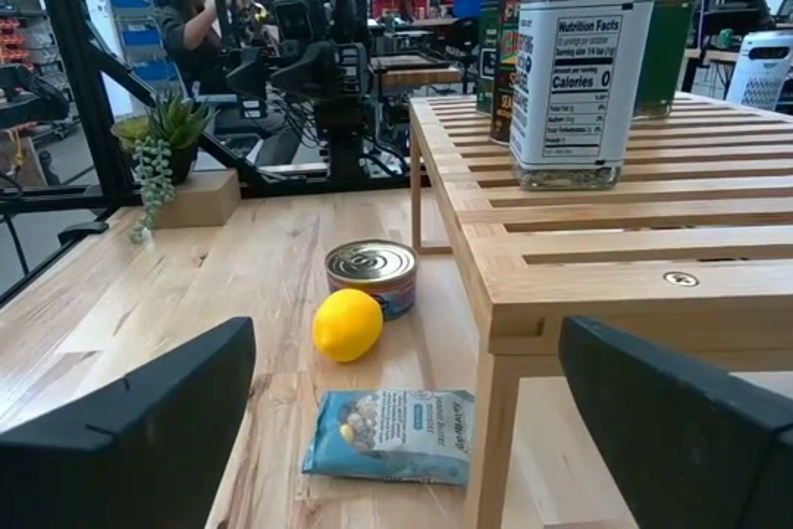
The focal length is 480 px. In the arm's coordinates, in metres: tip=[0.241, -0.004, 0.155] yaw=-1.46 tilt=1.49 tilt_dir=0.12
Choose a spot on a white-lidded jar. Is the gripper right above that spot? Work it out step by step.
White-lidded jar: pixel (573, 88)
Going straight down, the gripper lands: below the picture
Offset right in the picture ≈ 0.075 m
Offset up in the picture ≈ 0.112 m
Picture right, in the arm's axes = (cos(yaw), sin(yaw)) = (cos(-1.46), sin(-1.46)) = (0.111, -0.994)
Picture up, in the arm's axes = (-sin(yaw), cos(yaw)) = (0.994, 0.111)
Move = offset right · picture right + offset up · picture up = 0.075 · (0.111, -0.994) + 0.112 · (0.994, 0.111) = (0.120, -0.062) m
Goal = tip + move = (0.241, -0.004) + (0.120, -0.062) = (0.361, -0.066) m
Distance to move = √(0.120² + (-0.062)²) = 0.135 m
Lined up (within 0.02 m)? 0.135 ≥ 0.02, so no
